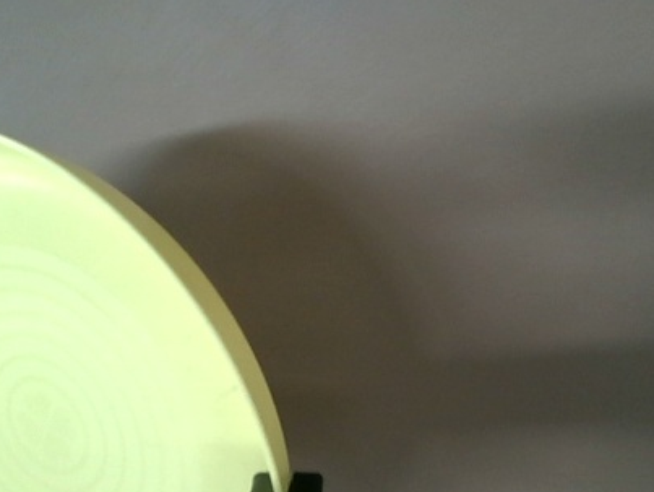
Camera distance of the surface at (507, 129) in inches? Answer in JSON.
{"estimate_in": 8.5}
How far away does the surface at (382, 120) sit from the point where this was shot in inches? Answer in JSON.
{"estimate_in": 9.0}
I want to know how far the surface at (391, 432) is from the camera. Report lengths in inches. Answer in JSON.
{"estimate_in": 10.2}
